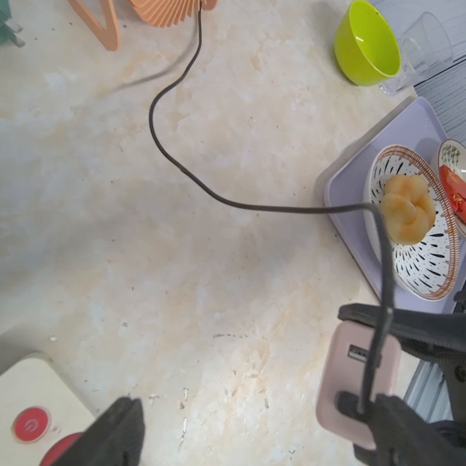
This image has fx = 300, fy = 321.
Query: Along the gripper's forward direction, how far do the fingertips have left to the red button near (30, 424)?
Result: Approximately 0.039 metres.
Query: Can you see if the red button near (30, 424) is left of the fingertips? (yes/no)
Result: yes
